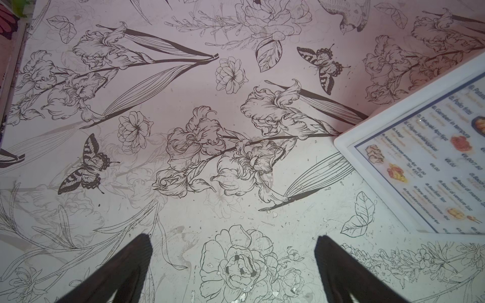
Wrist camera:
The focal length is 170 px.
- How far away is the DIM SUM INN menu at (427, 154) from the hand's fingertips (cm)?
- 23.1 centimetres.
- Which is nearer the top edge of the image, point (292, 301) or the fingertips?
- The fingertips.
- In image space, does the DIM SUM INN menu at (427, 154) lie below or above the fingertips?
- Above.
